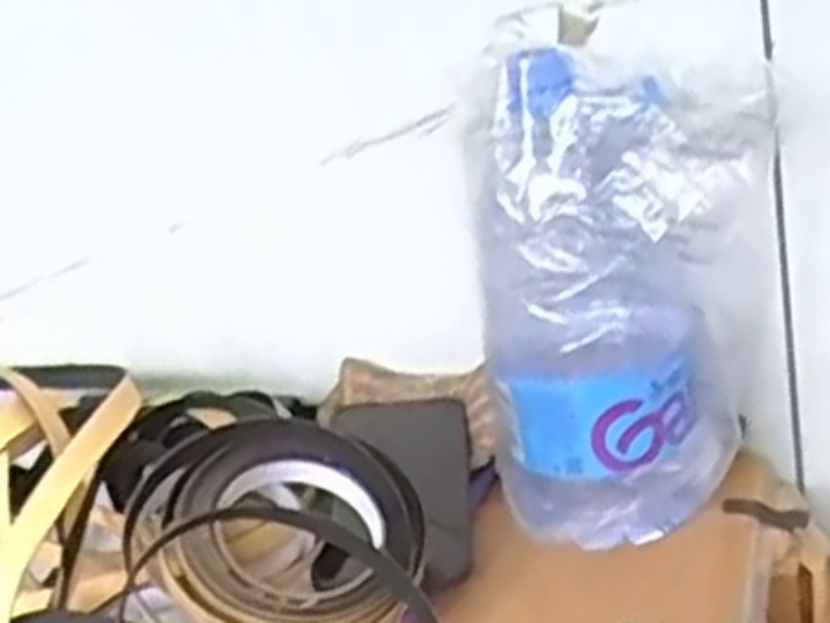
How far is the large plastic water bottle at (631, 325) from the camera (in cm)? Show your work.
Opposite edges: (632, 61), (583, 548)
True size ~ 25.1 cm
Size in the image = sqrt((632 - 583)**2 + (548 - 61)**2) = 489 px
Focal length ~ 1240 px
Distance = focal length * true size / size in the image = 1240 * 25.1 / 489 = 63.6 cm
